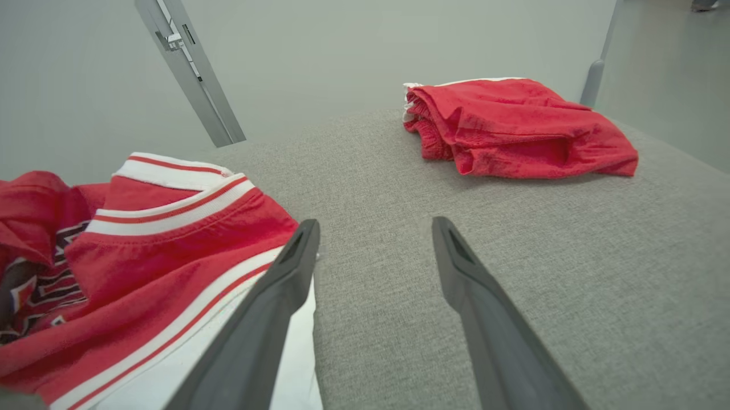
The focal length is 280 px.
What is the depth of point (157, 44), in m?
0.532
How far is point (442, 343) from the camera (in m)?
0.143
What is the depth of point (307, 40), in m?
0.583
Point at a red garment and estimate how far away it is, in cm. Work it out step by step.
Location: (178, 244)
Endpoints: (71, 243), (196, 331)
Size in the image = √((196 - 71)² + (331 - 243)²) = 153 px
Actual size ≈ 9.1 cm
Distance from the camera = focal length · actual size / size in the image = 280 · 9.1 / 153 = 16.7 cm
